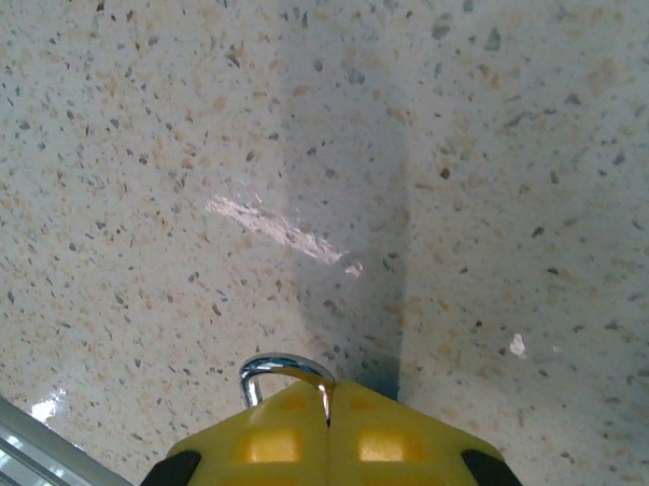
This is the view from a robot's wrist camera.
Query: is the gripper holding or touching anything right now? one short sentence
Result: it seems to be touching a shiny, curved metal loop at its tips.
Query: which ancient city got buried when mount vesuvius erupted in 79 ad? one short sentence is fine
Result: pompeii was buried by the eruption.
Query: Calculate the distance from point <194, 402> to the padlock at <285, 365>. In centimetres, please.
Result: 5.5 cm
Query: I want to know how far the padlock at <285, 365> is from the camera. In centimetres, please.
Result: 10.7 cm
Query: How much depth separates point <589, 39> from point <225, 389>? In centimetres, please.
Result: 6.2 cm
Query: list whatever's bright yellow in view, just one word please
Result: gripper
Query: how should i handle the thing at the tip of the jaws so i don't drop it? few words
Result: grip it firmly, it's smooth
